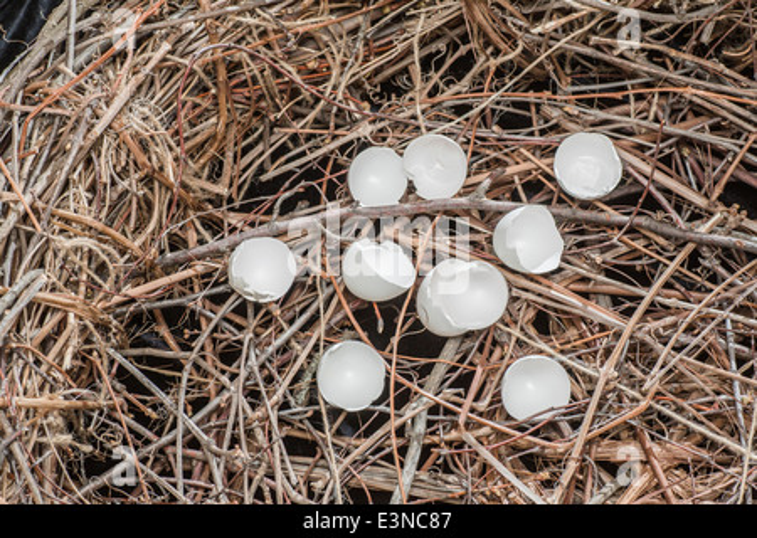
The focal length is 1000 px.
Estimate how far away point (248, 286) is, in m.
0.592
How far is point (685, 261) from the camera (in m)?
0.635
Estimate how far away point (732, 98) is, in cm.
61.4
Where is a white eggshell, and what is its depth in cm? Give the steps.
Position in the image: (461, 296)
Edges: (418, 310), (507, 284)
Apparent size = sqrt((507 - 418)^2 + (310 - 284)^2) = 93 px
Real size: about 5.4 cm
Depth = focal length * real size / apparent size = 1000 * 5.4 / 93 = 58.1 cm
